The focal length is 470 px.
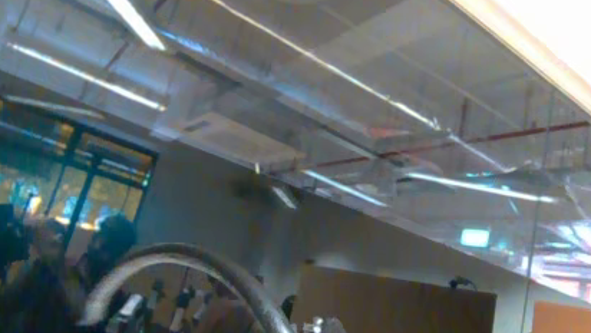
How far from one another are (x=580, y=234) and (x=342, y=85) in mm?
1498

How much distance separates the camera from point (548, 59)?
3.585 ft

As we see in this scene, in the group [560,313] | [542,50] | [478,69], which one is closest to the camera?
[560,313]

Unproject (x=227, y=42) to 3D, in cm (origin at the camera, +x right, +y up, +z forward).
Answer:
(-22.3, 40.5, 153.6)

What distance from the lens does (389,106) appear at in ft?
6.009

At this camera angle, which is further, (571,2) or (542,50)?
(542,50)

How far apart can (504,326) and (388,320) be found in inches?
10.20

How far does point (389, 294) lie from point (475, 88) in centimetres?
94.0

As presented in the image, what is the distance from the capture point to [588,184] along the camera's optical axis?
87.72 inches

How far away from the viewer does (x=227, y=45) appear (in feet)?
5.060

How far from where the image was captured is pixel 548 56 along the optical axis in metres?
1.085

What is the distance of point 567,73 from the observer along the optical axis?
1127 millimetres

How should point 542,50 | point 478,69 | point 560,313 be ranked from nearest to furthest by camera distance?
point 560,313
point 542,50
point 478,69

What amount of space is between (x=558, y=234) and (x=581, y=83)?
4.530 feet

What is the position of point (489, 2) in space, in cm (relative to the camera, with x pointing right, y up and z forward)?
(39.2, 33.1, 94.4)

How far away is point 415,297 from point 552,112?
119.0 centimetres

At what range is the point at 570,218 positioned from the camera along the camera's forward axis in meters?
2.283

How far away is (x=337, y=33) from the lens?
1.498 metres

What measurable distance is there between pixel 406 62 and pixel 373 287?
2.667ft

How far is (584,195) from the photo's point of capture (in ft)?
7.392

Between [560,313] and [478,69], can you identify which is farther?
[478,69]

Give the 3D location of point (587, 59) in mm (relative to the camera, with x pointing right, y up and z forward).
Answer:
(694, 254, 1105)
